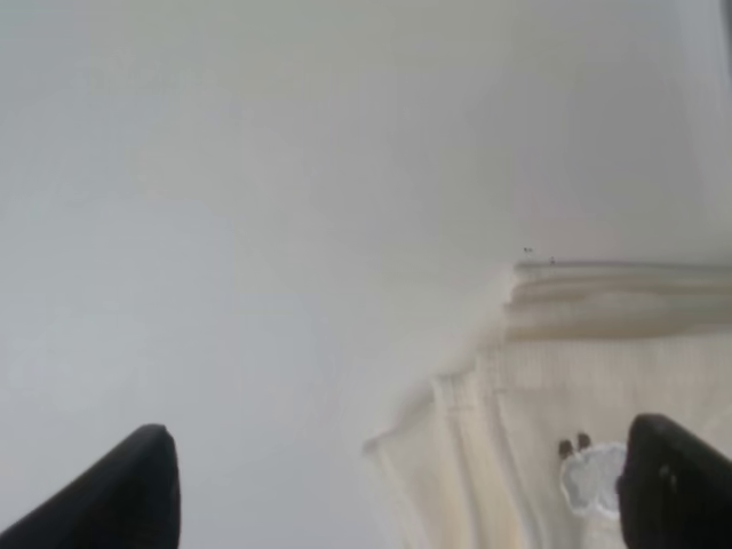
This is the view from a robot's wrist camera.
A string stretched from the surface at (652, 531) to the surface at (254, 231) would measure 15 cm.
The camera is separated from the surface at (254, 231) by 22 cm.
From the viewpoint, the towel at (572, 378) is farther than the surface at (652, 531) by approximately 11 cm.
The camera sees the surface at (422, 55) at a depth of 21 cm.
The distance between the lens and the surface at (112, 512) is 9 cm.
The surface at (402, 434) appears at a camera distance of 23 cm.
